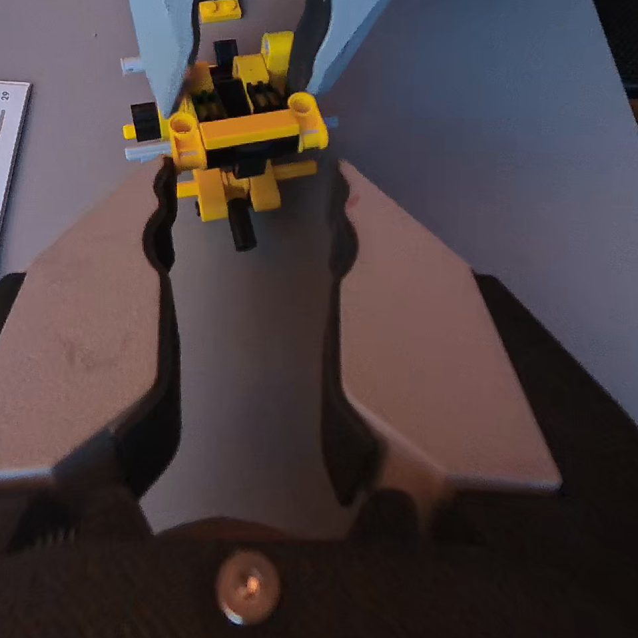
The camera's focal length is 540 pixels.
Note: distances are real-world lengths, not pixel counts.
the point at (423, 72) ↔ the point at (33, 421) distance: 20.2 centimeters
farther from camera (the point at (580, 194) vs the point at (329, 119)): the point at (580, 194)
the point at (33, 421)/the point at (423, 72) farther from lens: the point at (423, 72)
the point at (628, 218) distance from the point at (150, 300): 20.0 centimeters
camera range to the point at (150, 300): 8.6 centimeters
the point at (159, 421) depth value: 7.4 centimeters
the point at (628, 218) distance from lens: 21.9 centimeters
